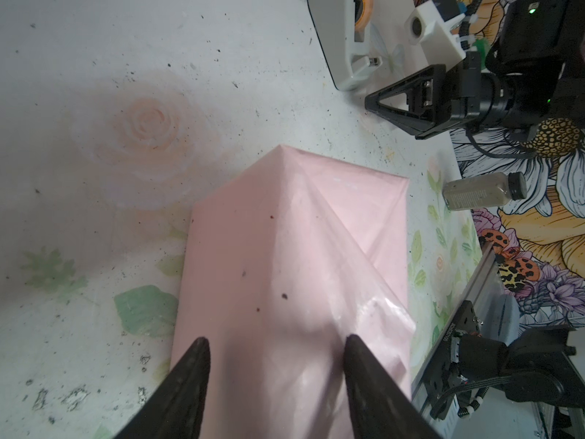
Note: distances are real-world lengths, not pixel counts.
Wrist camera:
What distance separates the point at (346, 93) from the point at (418, 261)? Answer in a sentence.
I'd say 10.3 inches.
What's the z-distance of the point at (172, 51) from the camera? Tell me briefly.
Approximately 7.6 inches.
Which is the more distant of the point at (346, 93) and the point at (418, 261)? Tell me briefly.
The point at (418, 261).
Quick check: how far is the point at (86, 183) from the point at (453, 275)? Answer in a sentence.
They're about 21.6 inches apart.
Estimate how far from the lens the point at (86, 183) is. Answer in a sentence.
That's 6.0 inches.
